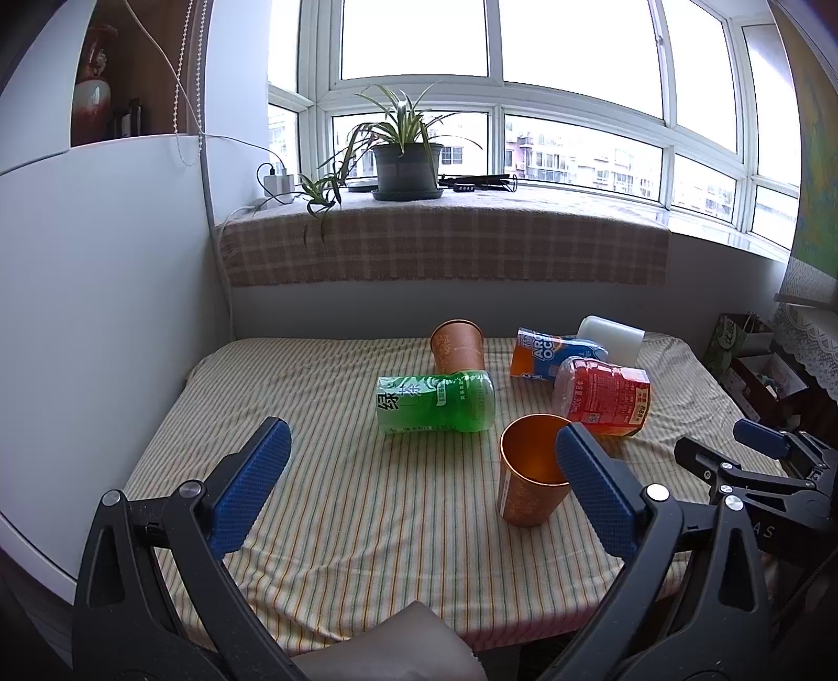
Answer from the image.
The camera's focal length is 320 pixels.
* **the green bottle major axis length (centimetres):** 11.6
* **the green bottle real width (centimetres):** 5.5
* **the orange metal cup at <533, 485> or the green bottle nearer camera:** orange metal cup
